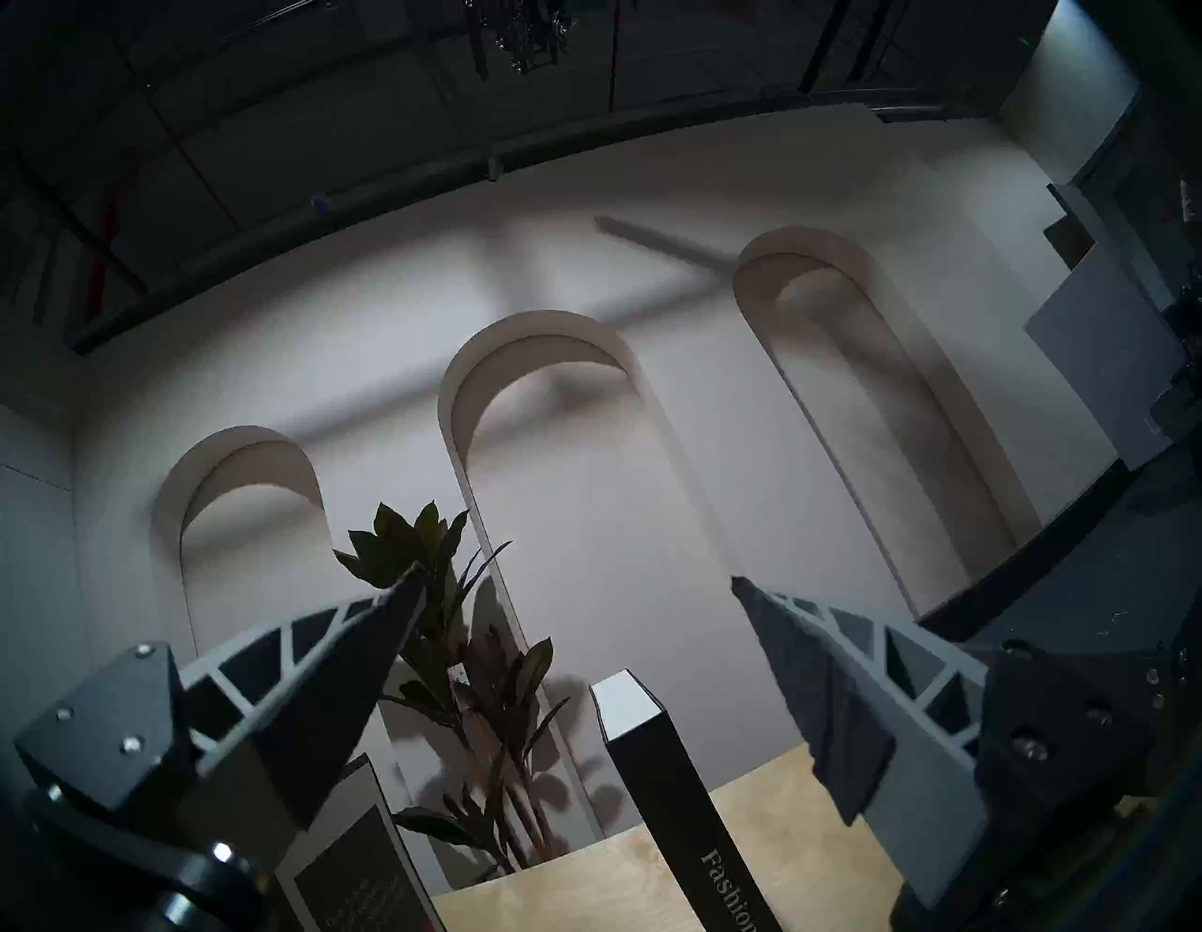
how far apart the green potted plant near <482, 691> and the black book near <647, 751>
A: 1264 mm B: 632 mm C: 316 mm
A: 1264 mm
